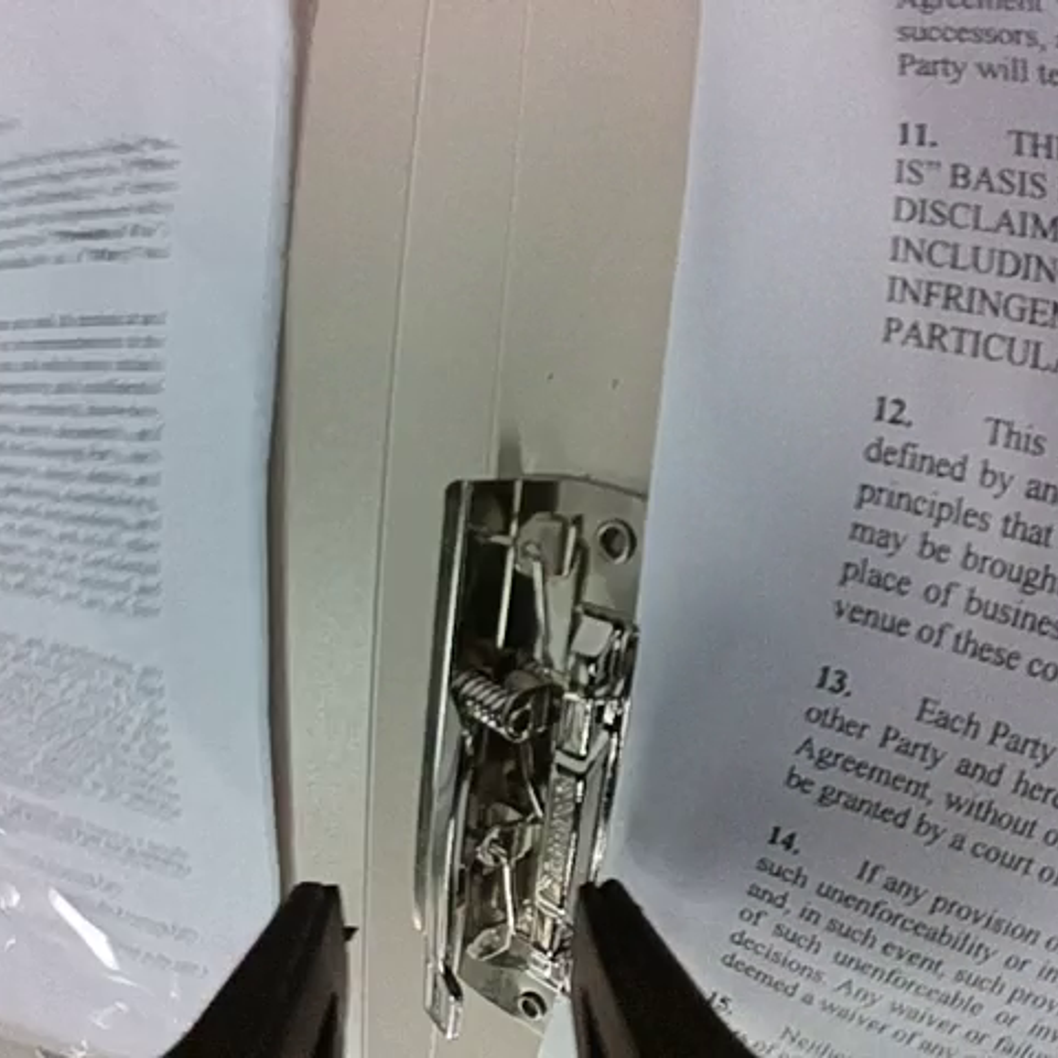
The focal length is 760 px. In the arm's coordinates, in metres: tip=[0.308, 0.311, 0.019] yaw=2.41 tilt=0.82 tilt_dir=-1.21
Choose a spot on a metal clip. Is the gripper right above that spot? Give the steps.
Metal clip: at (538, 574)
Where the gripper would land: (557, 856)
Error right in the image: about -0.004 m
Error up in the image: about 0.043 m
Image right, in the arm's axes = (cos(yaw), sin(yaw)) = (cos(2.41), sin(2.41)) = (-0.744, 0.668)
Image up, in the arm's axes = (-sin(yaw), cos(yaw)) = (-0.668, -0.744)
Move = error right * image right + error up * image up = -0.004 * (-0.744, 0.668) + 0.043 * (-0.668, -0.744) = (-0.026, -0.035) m
New position = tip + move = (0.308, 0.311) + (-0.026, -0.035) = (0.282, 0.276) m
Distance to move = sqrt((-0.026)^2 + (-0.035)^2) = 0.044 m
Lined up (within 0.02 m)? 0.044 >= 0.02, so no
